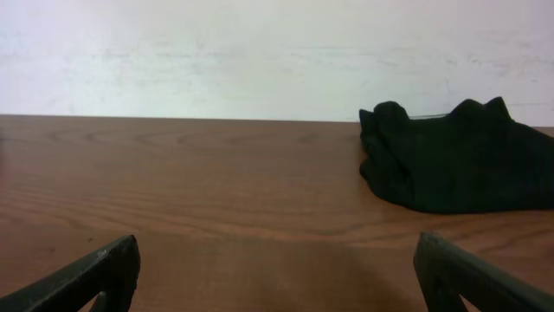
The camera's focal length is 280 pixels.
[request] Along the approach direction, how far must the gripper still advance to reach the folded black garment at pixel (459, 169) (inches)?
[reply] 10.5
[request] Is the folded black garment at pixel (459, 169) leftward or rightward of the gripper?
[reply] right
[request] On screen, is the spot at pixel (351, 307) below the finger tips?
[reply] yes
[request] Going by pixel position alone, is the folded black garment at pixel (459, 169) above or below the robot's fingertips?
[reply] above
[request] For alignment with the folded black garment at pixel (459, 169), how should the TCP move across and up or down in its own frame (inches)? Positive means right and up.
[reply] (9.8, -4.1)
